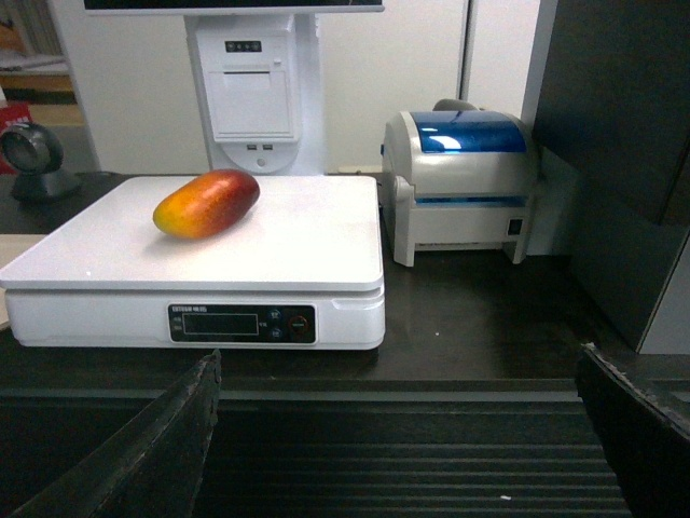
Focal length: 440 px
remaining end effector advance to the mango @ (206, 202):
13 in
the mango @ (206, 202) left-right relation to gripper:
left
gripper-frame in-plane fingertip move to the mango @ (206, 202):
left: 6 in; down: 3 in
